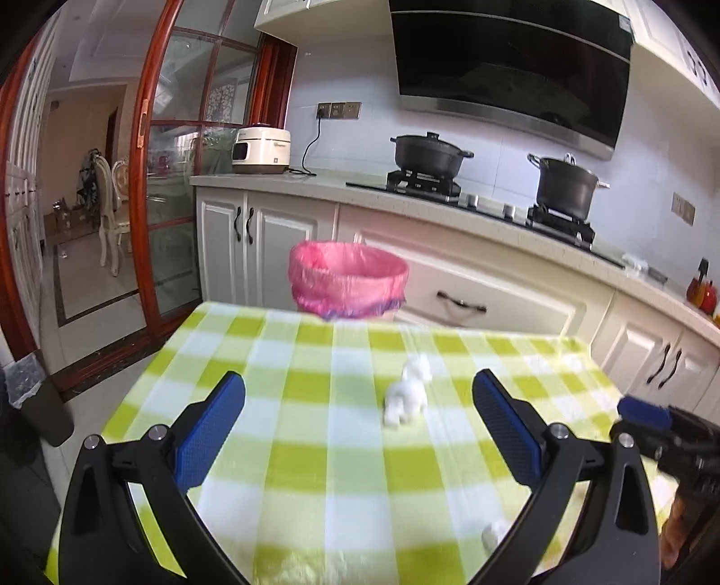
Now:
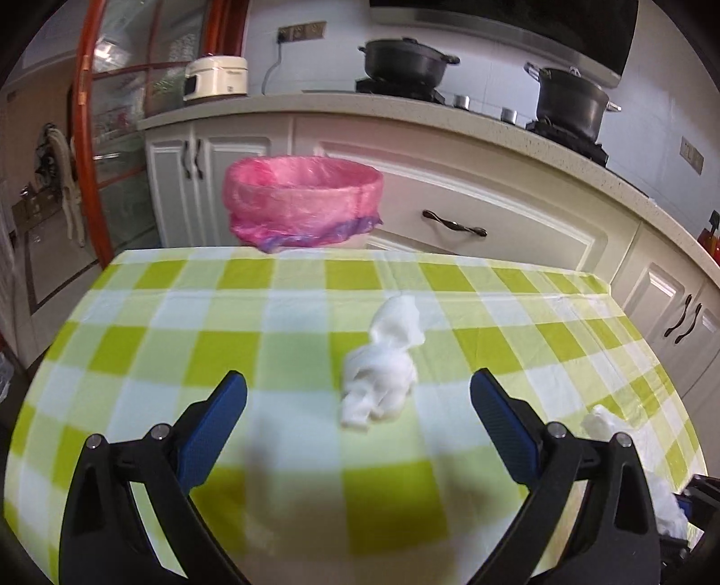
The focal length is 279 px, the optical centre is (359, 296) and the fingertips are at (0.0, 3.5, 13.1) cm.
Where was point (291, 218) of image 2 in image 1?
[345, 298]
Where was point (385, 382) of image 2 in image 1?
[410, 397]
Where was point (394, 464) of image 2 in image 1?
[412, 446]
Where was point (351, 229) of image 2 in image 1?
[385, 308]
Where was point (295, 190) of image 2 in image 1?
[349, 278]
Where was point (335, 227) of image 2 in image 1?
[374, 306]
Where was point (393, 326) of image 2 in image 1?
[414, 370]
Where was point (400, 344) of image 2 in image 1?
[419, 380]
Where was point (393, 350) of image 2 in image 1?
[414, 382]
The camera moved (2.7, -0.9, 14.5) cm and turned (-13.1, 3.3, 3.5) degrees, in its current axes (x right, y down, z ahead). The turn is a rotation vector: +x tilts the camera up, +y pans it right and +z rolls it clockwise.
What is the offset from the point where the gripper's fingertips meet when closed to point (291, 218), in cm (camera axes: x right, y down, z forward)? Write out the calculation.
In image 1: (345, 298)
Lens distortion: too large to triangulate
Depth by eye ≈ 31.8 cm
Right of the camera ≈ -8.1 cm
Down from the camera ≈ -9.3 cm
Offset = (right, down, depth) - fingertips = (-8.1, -9.3, 31.8) - (0.0, 3.5, 13.1) = (-8.1, -12.8, 18.7) cm
Between the fingers? no
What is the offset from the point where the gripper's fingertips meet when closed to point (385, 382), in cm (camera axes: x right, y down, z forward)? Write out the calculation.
In image 1: (410, 397)
Lens distortion: too large to triangulate
Depth by eye ≈ 14.9 cm
Right of the camera ≈ 1.5 cm
Down from the camera ≈ 4.8 cm
Offset = (right, down, depth) - fingertips = (1.5, 4.8, 14.9) - (0.0, 3.5, 13.1) = (1.5, 1.3, 1.8) cm
Between the fingers? maybe
